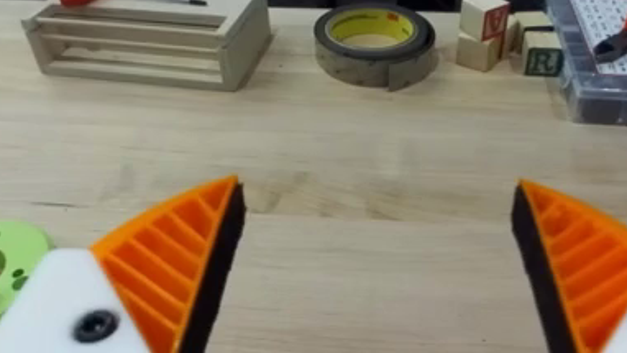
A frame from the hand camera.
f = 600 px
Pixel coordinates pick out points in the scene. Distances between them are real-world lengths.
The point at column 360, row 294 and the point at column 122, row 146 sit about 23.1 cm from each other.
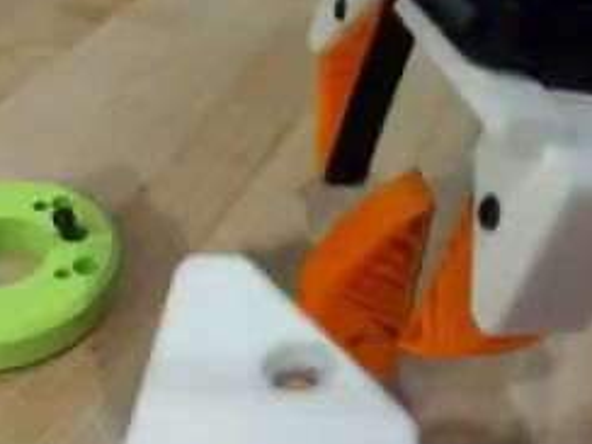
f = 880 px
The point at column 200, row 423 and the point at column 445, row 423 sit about 24.4 cm from each other.
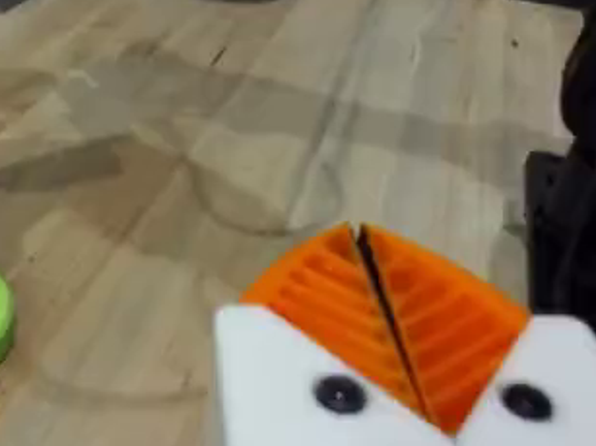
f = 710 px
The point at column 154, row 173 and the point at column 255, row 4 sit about 35.8 cm from each other.
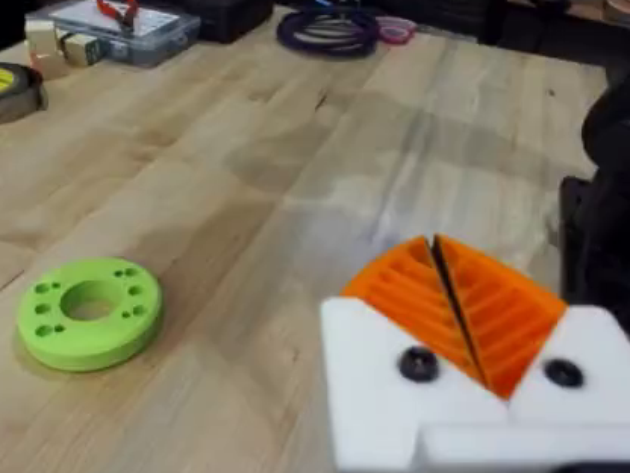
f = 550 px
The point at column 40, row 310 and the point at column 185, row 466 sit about 14.0 cm from each other.
